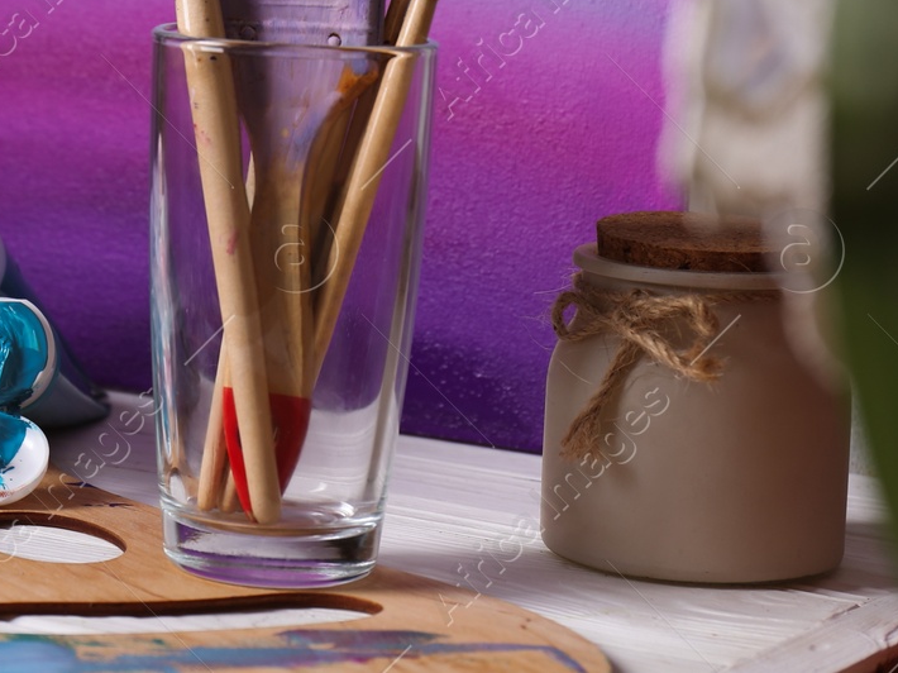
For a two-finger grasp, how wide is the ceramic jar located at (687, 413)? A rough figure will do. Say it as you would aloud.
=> seven centimetres
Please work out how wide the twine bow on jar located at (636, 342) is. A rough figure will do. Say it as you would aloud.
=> five centimetres
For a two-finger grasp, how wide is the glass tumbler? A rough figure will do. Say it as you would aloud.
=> six centimetres
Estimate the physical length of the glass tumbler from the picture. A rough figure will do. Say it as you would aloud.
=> thirteen centimetres
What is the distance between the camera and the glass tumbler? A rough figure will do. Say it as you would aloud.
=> seventy-two centimetres
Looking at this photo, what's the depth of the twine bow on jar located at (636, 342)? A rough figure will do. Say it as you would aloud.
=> seventy-three centimetres
